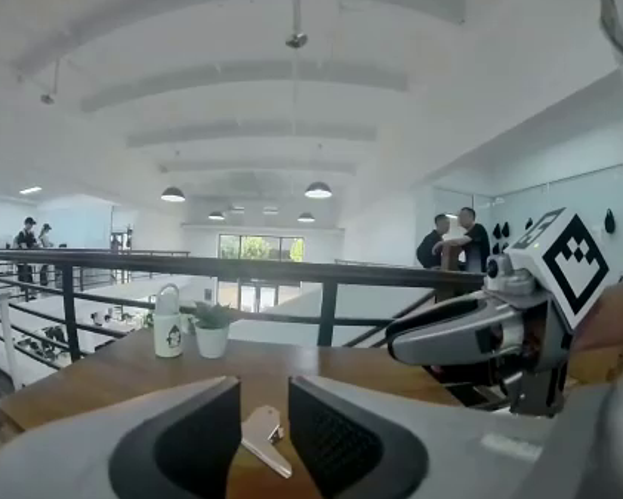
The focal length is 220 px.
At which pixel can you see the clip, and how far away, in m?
(265,437), 0.279 m

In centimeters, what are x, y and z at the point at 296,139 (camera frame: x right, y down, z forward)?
(-22.1, -203.6, 399.2)

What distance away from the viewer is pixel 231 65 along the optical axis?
8.138ft

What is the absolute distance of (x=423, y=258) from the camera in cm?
264.0

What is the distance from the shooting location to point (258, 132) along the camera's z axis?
3727mm

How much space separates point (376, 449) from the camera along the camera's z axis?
50 mm

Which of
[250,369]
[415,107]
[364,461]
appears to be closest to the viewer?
[364,461]

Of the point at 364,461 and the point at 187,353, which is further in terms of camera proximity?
the point at 187,353

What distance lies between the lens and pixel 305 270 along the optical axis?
86.2 centimetres

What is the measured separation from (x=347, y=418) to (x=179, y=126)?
4.670 m

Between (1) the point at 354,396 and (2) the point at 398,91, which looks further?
(2) the point at 398,91

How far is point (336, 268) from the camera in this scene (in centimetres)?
88.0

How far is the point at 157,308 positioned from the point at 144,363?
15.6 cm

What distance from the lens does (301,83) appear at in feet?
9.532

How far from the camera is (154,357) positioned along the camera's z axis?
48.2 centimetres

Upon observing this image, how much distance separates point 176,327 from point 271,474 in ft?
1.492

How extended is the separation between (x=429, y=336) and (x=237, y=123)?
4.331 metres

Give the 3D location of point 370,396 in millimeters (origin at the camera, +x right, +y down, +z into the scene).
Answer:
(23, 52, 73)
